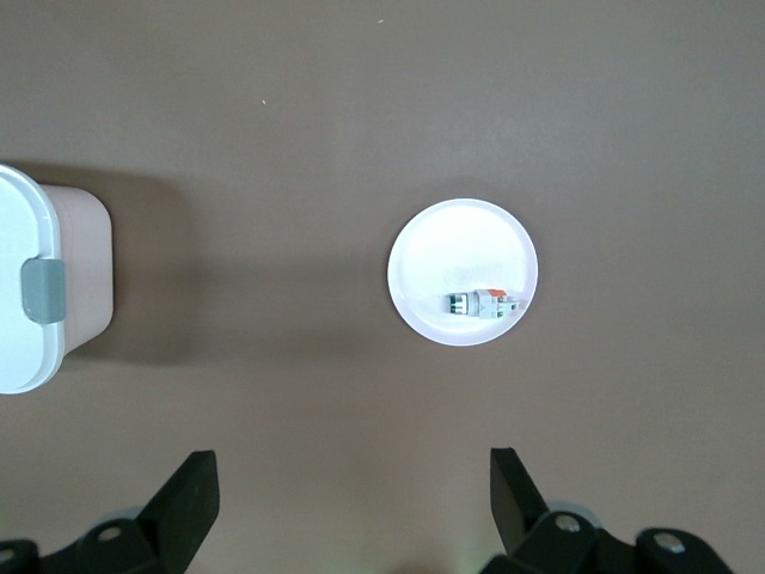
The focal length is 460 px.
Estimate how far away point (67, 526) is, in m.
0.690
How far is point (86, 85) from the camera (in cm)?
56.5
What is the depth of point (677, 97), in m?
0.540
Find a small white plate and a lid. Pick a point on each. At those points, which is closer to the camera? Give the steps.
Small white plate: pixel (463, 245), depth ≈ 58.1 cm
Lid: pixel (32, 293), depth ≈ 45.1 cm
Compare the depths: 45.1 < 58.1
Answer: lid
